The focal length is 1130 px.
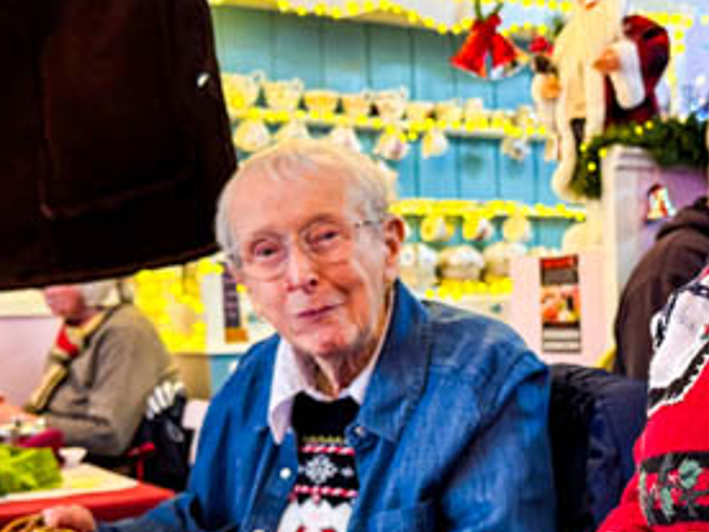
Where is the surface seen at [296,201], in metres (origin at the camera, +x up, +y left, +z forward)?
(0.10, 0.09, 1.78)

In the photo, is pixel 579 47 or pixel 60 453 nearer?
pixel 60 453

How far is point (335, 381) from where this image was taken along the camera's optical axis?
5.76 feet

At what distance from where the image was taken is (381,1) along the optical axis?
569cm

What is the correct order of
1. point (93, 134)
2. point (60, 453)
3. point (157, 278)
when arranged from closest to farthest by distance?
point (93, 134), point (60, 453), point (157, 278)

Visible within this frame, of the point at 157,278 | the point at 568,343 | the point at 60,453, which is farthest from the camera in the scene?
the point at 157,278

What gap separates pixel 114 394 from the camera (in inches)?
166

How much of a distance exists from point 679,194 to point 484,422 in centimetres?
253

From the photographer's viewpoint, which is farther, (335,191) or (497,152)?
(497,152)

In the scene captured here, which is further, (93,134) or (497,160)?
(497,160)

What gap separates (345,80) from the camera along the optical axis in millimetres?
5845

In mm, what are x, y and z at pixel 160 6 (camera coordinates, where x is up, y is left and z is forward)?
(330, 243, 1535)

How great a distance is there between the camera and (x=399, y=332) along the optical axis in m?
1.66

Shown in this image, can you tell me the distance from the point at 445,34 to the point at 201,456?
446 cm

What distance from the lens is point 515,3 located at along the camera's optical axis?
6.04 meters

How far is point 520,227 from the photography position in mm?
6144

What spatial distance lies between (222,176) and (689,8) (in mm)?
5600

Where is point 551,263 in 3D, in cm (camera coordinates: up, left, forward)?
(1, -68, 391)

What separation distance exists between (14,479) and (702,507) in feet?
6.41

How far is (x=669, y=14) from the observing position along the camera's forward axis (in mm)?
6457

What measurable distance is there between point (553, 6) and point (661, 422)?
542cm

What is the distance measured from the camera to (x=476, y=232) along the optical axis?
19.8 ft

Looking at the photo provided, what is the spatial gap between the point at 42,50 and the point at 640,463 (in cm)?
102
